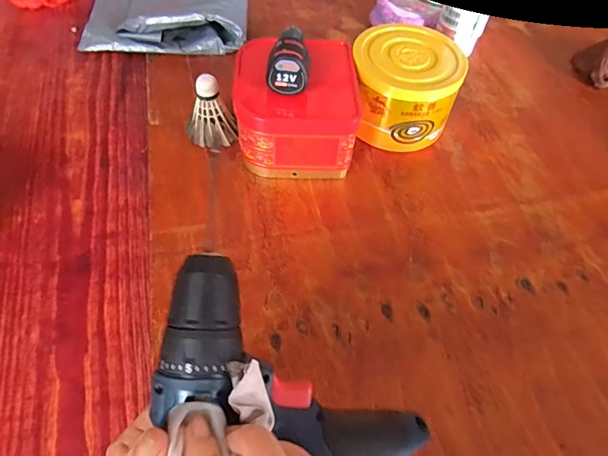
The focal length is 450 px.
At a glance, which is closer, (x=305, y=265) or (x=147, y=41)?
(x=305, y=265)

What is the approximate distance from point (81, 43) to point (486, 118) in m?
0.60

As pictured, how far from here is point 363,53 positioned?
21.35 inches

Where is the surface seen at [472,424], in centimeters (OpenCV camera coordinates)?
(14.8, 17.3, 39.3)

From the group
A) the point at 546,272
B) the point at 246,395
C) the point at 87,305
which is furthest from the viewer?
the point at 546,272

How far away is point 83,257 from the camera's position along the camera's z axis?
18.56 inches

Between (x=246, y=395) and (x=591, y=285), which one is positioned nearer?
(x=246, y=395)

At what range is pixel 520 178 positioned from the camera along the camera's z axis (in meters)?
0.56

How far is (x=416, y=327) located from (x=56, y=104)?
54.0cm

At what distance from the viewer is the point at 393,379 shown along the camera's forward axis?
0.41m

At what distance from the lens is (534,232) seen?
1.694ft

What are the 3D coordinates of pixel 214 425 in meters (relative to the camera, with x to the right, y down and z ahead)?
(-0.045, 0.100, 0.225)

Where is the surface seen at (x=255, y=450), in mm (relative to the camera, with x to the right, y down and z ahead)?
(-23, 105, 210)

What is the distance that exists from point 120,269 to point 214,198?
0.13m

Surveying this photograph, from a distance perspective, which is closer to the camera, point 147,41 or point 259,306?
point 259,306

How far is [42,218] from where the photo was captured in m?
0.49

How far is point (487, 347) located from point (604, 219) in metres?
0.24

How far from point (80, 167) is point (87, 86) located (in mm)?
155

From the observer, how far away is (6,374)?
1.310ft

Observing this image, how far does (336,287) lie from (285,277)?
55mm

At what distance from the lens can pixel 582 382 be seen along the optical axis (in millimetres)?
422

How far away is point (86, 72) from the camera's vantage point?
64.5cm

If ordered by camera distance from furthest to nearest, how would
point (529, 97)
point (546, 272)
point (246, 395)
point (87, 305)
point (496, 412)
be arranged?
point (529, 97) > point (546, 272) > point (87, 305) > point (496, 412) > point (246, 395)
